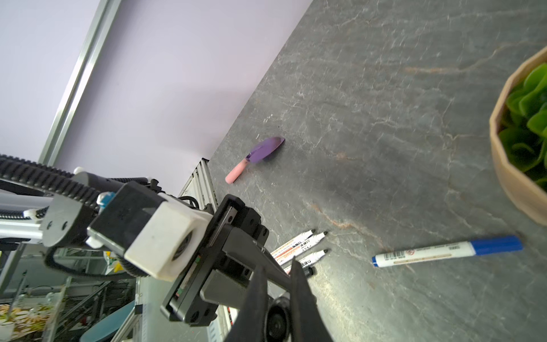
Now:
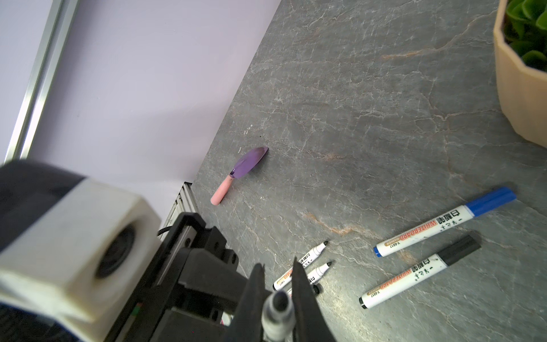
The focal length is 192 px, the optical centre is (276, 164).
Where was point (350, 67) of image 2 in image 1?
[374, 74]
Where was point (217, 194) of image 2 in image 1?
[232, 174]
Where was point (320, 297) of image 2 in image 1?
[313, 278]
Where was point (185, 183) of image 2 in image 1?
[202, 159]
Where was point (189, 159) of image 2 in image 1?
[209, 137]
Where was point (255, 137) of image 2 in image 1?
[273, 127]
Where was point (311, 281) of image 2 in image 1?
[307, 264]
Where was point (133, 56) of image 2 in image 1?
[171, 35]
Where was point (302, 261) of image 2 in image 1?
[302, 246]
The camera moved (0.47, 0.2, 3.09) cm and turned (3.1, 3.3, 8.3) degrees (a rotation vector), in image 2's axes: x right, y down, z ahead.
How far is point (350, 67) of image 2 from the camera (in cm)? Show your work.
In image 1: (374, 74)
Lens distortion: small, but non-square pixels can throw off triangulation
Estimated depth ≈ 34.2 cm
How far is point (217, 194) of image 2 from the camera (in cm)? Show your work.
In image 1: (232, 174)
Lens distortion: small
With the camera's turn undone = (232, 174) rotated by (-3.1, -3.3, -8.3) degrees = (223, 192)
Disparity in x = 223 − 217 = 6 px, too small to triangulate
Estimated depth ≈ 49.5 cm
